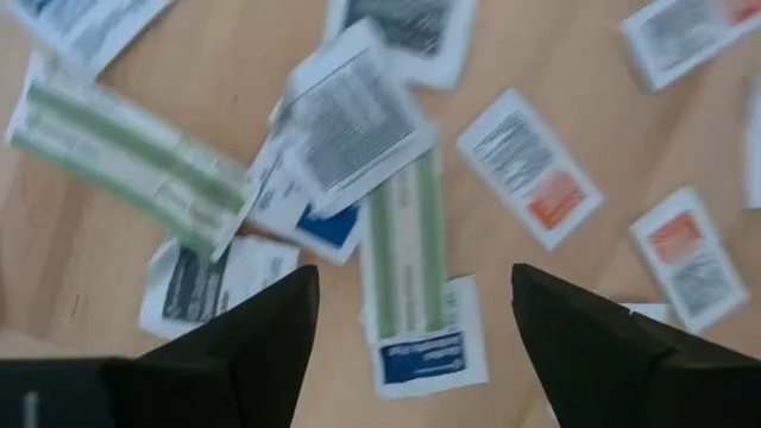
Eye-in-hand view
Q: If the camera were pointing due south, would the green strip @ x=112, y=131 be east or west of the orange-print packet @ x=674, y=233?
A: East.
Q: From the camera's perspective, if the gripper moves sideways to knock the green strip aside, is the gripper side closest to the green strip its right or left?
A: Left.
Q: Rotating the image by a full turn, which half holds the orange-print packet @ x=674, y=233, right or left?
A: Right.
